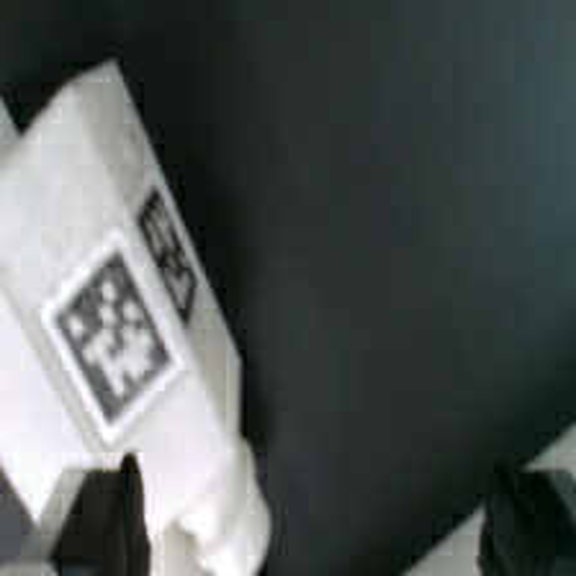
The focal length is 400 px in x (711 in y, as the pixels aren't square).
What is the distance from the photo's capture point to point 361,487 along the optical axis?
14.8 cm

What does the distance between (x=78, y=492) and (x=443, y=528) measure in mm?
129

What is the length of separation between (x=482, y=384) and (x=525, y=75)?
0.06 meters

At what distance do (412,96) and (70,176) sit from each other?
9.1cm

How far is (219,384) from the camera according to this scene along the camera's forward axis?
4.35 inches

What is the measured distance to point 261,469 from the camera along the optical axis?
144mm

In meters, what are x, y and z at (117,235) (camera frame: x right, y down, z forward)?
(-0.040, -0.006, 0.092)

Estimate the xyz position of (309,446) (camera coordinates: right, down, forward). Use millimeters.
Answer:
(6, 32, 143)

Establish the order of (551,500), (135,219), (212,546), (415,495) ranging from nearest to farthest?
(551,500) < (135,219) < (212,546) < (415,495)

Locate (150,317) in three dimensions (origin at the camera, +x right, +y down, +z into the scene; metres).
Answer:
(-0.034, 0.005, 0.097)

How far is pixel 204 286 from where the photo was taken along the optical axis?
4.82 inches

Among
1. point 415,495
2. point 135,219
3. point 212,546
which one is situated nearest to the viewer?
point 135,219

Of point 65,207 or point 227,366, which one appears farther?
point 227,366

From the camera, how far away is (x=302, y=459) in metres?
0.14

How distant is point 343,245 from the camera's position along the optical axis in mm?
128

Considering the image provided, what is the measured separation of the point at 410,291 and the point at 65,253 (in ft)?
0.32

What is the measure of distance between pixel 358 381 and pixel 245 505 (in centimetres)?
4.5

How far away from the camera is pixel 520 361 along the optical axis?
5.54 inches

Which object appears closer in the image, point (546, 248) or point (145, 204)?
point (145, 204)

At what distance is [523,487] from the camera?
0.07 m

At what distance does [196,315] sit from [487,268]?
93mm

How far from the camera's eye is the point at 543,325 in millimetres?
138

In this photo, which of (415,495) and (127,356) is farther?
(415,495)
